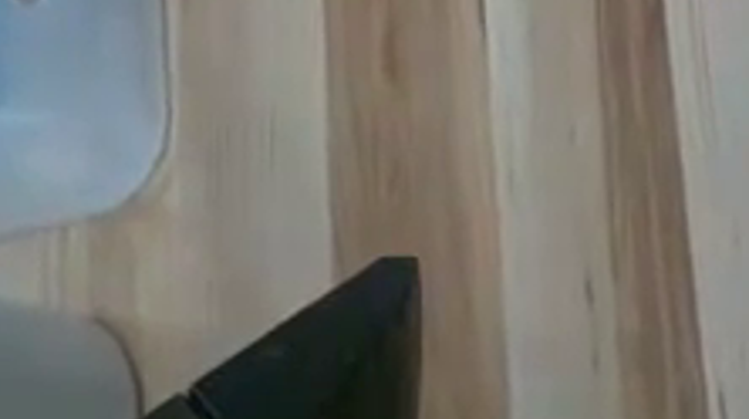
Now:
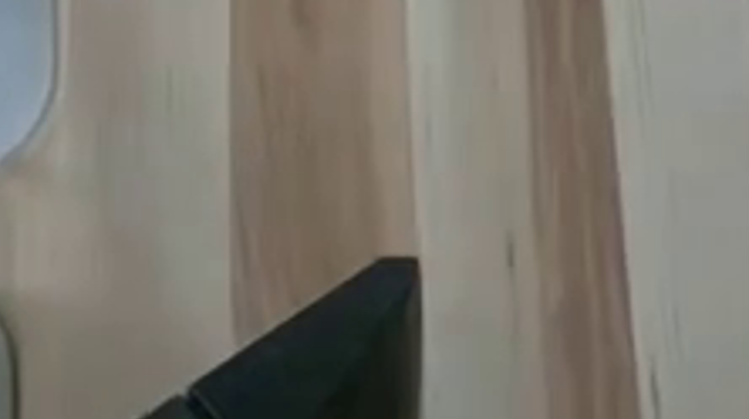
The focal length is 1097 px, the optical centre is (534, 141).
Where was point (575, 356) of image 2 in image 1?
[650, 383]
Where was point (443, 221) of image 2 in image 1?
[527, 260]
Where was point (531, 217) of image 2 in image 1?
[607, 256]
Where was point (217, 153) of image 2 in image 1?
[318, 197]
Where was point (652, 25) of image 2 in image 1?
[716, 79]
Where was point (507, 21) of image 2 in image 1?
[582, 76]
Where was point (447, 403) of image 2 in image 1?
out of view
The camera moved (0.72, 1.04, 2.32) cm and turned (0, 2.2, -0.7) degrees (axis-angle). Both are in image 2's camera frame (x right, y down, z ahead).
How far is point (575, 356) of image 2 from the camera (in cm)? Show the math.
Same point in image 1: (650, 383)
Lens distortion: small
Corrected for the turn = (650, 383) rotated by (0, -2.2, 0.7) degrees = (605, 383)
Parallax in x = 605 − 575 = 30 px
Pixels from centre = 605 − 534 = 71 px
Depth = (focal length × move right − pixels from centre × move ahead) / parallax = (1097 × 0.72 − 71 × 2.32) / 30 = (789.84 − 164.72) / 30 = 625.12 / 30 = 20.8 cm
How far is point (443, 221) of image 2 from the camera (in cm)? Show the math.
Same point in image 1: (527, 260)
Lens distortion: small
Corrected for the turn = (527, 260) rotated by (0, -2.2, 0.7) degrees = (483, 260)
Parallax in x = 483 − 443 = 40 px
Pixels from centre = 483 − 534 = -51 px
Depth = (focal length × move right − pixels from centre × move ahead) / parallax = (1097 × 0.72 − (-51) × 2.32) / 40 = (789.84 − (-118.32)) / 40 = 908.16 / 40 = 22.7 cm
